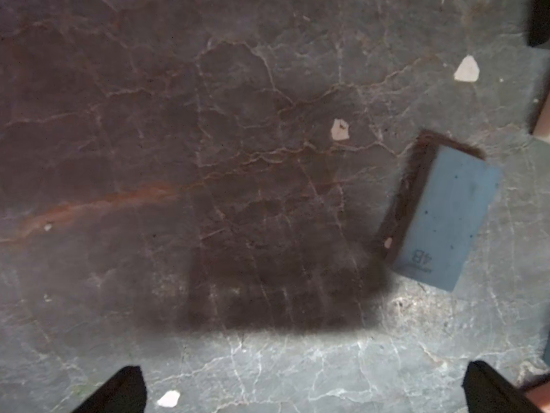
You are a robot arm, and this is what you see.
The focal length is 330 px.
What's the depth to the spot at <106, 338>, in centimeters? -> Roughly 13.0 centimeters.
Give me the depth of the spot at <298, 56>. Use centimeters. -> Roughly 10.8 centimeters.
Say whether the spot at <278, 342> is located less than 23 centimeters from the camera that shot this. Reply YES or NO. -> YES.
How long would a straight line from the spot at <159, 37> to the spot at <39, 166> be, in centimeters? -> Roughly 5.8 centimeters.
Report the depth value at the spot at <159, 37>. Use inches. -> Roughly 4.3 inches.
